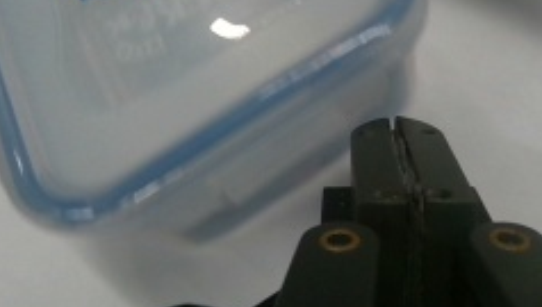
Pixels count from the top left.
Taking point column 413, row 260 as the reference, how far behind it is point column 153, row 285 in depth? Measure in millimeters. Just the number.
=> 66
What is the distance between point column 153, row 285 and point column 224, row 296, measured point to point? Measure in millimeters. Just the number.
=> 22
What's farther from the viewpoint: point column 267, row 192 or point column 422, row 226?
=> point column 267, row 192
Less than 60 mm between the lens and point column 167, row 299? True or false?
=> false
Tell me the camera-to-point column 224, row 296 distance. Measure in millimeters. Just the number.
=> 132
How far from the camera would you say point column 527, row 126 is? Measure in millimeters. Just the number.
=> 122
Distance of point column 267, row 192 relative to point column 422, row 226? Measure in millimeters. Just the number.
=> 66
